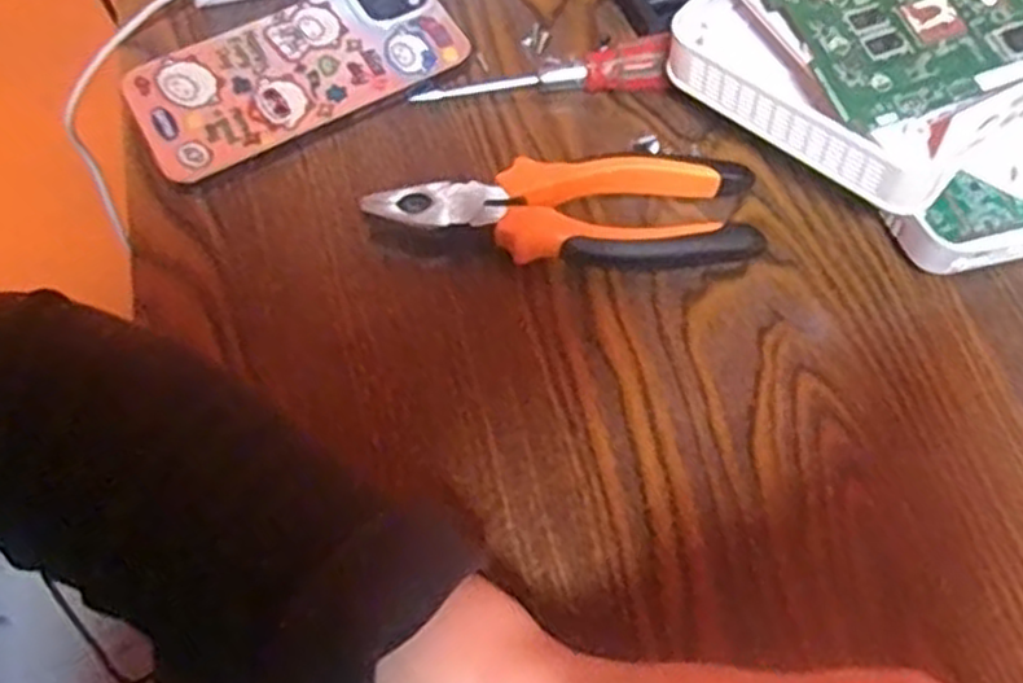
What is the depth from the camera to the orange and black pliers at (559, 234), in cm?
38.5
